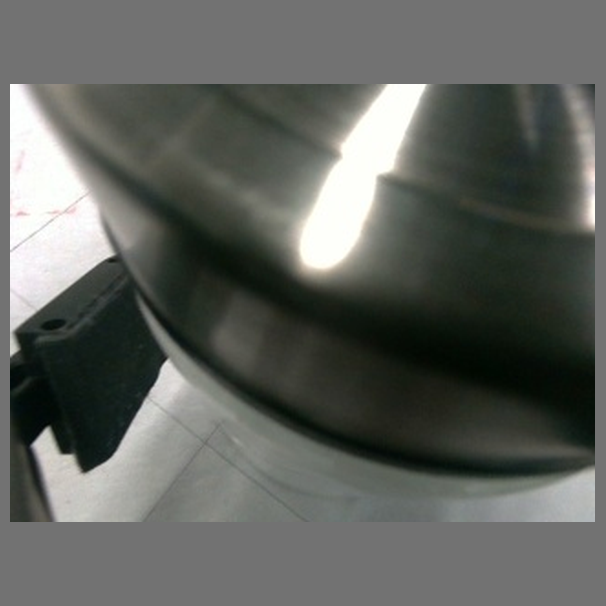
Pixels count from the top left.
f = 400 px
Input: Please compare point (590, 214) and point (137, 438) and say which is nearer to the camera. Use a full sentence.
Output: In the comparison between point (590, 214) and point (137, 438), the closer to the camera is point (137, 438).
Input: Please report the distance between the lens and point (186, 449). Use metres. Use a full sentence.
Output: The camera's distance to point (186, 449) comes out to 0.111 m.
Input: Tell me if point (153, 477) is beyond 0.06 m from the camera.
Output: yes
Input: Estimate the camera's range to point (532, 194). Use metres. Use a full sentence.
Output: Point (532, 194) sits 0.185 m from the camera.
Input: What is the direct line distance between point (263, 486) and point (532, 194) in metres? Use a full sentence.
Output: A string stretched from point (263, 486) to point (532, 194) would measure 0.176 m.
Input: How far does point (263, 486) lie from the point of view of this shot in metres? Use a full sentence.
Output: Looking through the camera, point (263, 486) is about 0.108 m away.
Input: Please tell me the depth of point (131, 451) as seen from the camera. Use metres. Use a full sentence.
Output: Point (131, 451) has a depth from the camera of 0.110 m.
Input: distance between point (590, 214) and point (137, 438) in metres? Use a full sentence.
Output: In the real scene, point (590, 214) and point (137, 438) are separated by 0.209 m, point to point.
